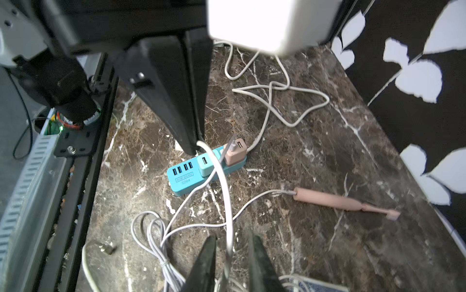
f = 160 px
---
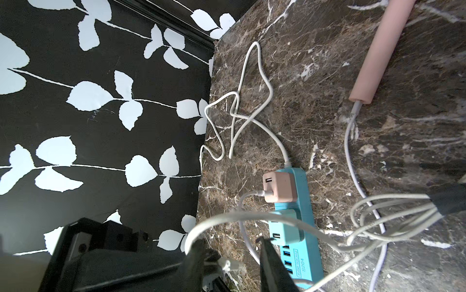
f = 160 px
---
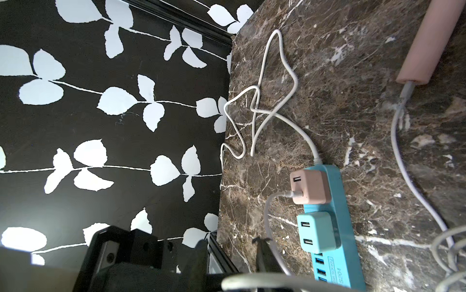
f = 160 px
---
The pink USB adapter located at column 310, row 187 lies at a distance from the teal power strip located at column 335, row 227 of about 6.1 cm.
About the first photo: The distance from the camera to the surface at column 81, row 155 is 33.5 cm.
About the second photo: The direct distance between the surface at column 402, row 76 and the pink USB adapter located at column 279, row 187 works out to 18.8 cm.
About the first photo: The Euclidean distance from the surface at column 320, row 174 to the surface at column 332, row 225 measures 9.9 cm.
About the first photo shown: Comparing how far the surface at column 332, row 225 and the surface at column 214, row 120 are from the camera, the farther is the surface at column 214, row 120.
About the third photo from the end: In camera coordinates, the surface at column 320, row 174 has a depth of 37.3 cm.
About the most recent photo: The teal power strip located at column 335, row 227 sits 20.9 cm from the camera.
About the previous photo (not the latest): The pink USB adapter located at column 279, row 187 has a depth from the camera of 23.0 cm.
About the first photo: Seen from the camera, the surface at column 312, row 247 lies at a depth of 30.4 cm.
